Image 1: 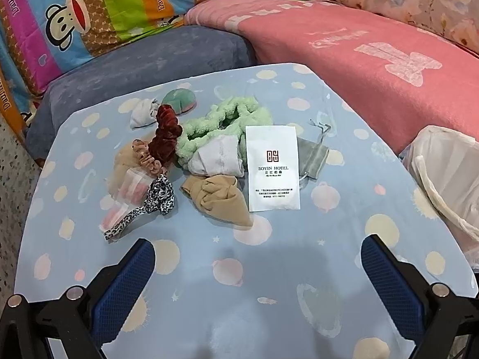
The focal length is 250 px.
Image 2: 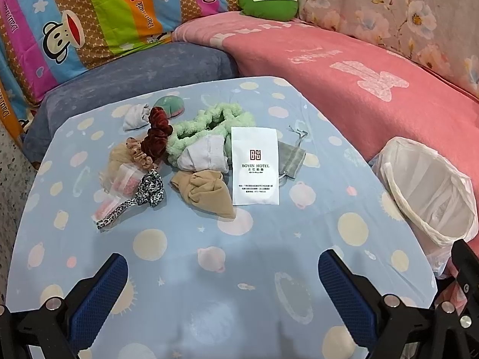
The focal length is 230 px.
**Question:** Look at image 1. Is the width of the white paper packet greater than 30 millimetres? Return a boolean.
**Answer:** true

